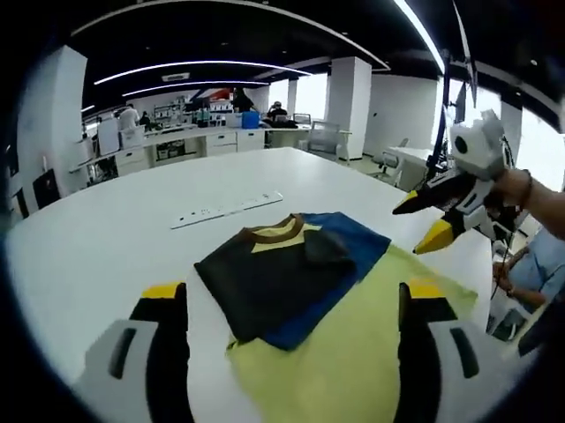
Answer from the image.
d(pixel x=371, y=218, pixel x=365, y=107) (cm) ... 476
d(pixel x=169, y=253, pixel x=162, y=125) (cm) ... 546
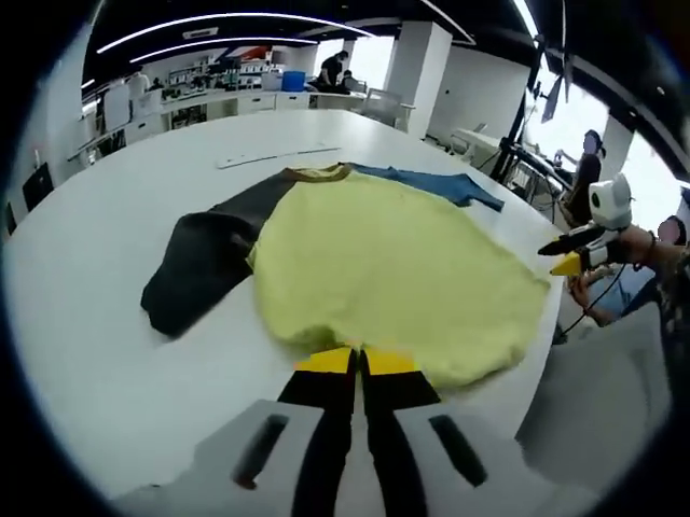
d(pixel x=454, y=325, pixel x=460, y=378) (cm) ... 6
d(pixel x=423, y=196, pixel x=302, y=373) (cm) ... 36
